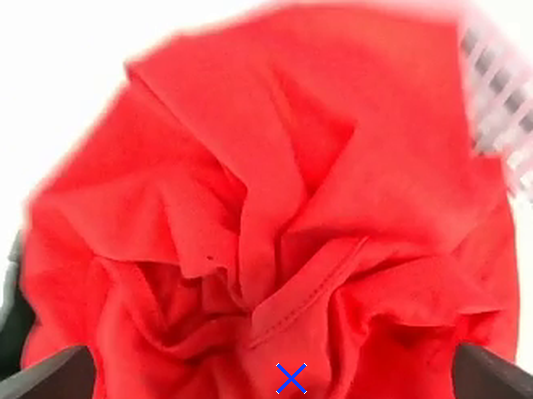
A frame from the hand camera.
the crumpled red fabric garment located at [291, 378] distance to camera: 20.8 cm
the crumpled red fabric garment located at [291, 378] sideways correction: right: 0.6 cm
